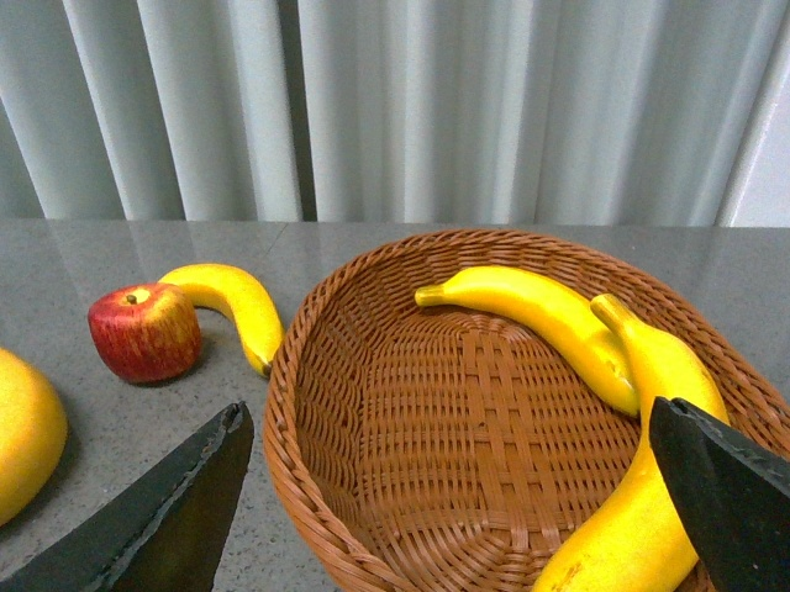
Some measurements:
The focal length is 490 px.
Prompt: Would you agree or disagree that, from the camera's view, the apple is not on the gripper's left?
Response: Disagree

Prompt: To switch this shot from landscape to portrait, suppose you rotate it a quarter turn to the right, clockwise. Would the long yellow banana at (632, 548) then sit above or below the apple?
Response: Below

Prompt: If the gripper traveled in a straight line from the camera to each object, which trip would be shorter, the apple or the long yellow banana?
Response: The long yellow banana

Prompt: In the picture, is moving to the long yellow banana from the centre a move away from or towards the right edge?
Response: Towards

